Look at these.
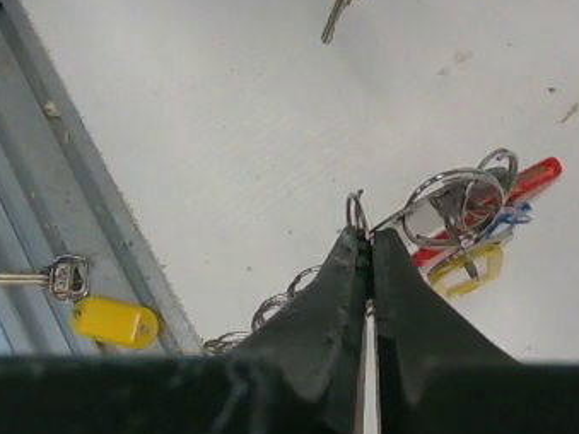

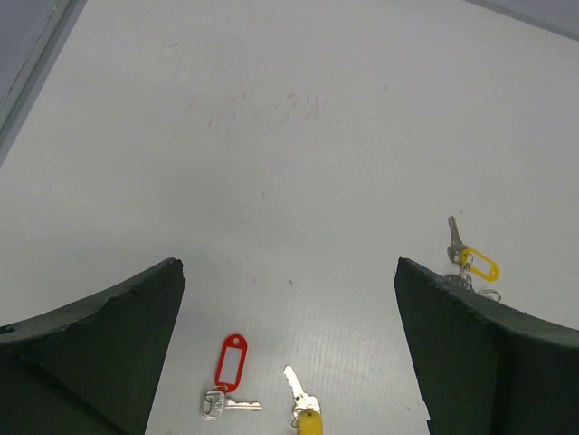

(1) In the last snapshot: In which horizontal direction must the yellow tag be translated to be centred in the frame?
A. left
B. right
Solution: A.
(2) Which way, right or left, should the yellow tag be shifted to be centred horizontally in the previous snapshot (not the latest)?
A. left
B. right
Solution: B.
